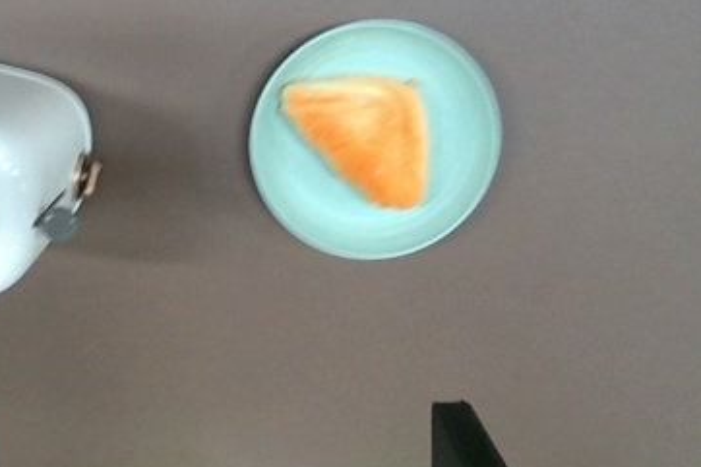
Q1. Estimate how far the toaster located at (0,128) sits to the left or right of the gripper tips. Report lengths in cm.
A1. left: 16.6

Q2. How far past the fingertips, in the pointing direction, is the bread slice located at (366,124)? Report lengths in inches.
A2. 17.0

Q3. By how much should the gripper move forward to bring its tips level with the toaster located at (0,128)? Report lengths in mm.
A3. 339

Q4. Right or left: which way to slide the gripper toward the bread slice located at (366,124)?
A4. right

